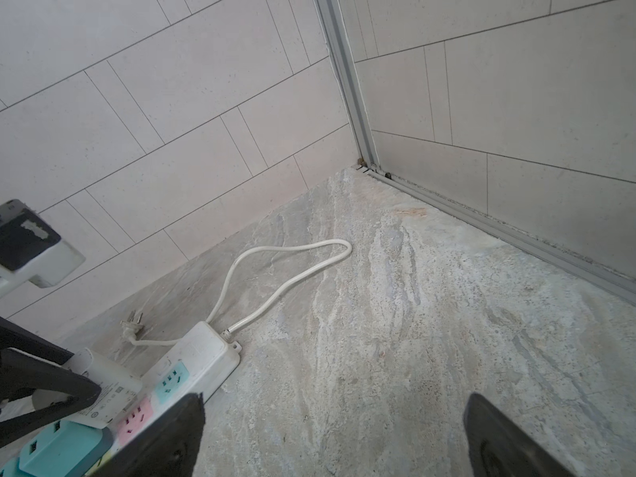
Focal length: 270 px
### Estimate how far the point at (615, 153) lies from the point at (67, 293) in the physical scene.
Approximately 812 millimeters.

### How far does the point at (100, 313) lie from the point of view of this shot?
Approximately 572 millimeters.

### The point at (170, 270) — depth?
Approximately 595 millimeters.

